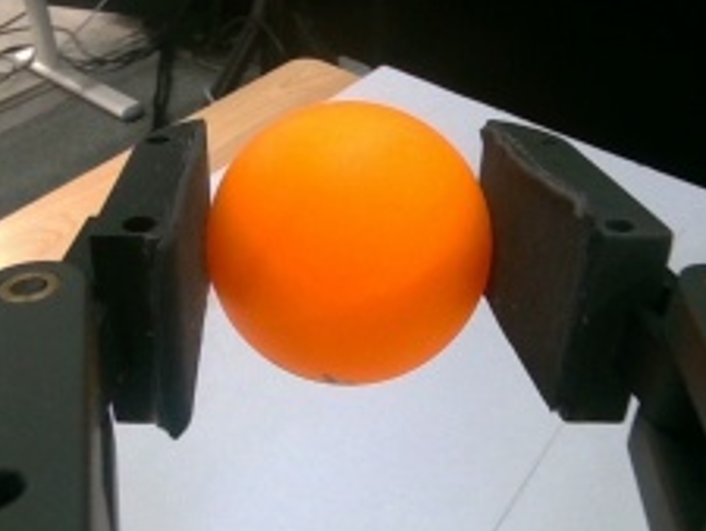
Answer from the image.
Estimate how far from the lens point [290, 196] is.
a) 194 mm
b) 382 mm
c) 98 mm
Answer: c
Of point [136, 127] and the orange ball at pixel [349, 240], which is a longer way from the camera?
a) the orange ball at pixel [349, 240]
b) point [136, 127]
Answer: b
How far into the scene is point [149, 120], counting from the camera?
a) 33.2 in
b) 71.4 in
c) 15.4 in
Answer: b
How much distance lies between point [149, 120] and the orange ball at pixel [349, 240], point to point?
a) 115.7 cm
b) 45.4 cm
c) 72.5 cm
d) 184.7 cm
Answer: d
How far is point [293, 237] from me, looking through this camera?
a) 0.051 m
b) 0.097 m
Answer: b
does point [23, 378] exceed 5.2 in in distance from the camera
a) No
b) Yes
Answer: a
